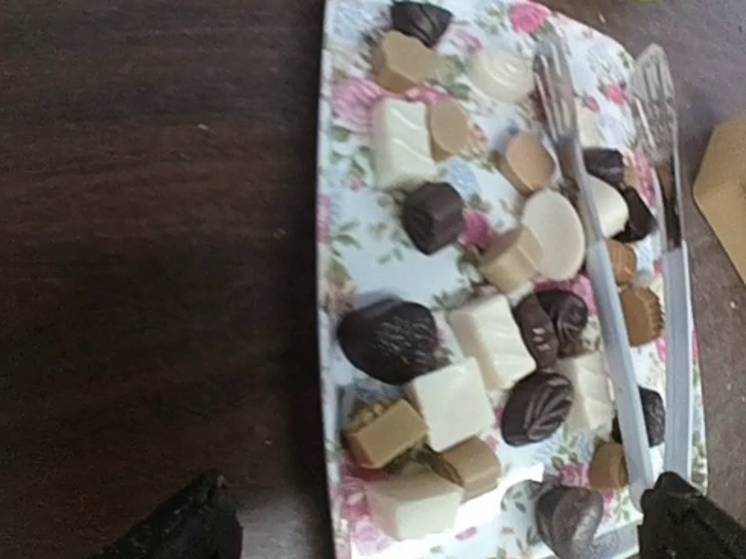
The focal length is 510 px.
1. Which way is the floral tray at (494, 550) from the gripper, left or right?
Right.
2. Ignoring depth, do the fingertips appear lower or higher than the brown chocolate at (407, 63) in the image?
Lower.
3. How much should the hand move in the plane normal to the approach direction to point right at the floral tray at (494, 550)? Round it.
1 in to the right; 4 in down.
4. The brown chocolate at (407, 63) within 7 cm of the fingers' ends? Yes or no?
No.
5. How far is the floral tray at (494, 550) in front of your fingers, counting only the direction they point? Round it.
2 in.
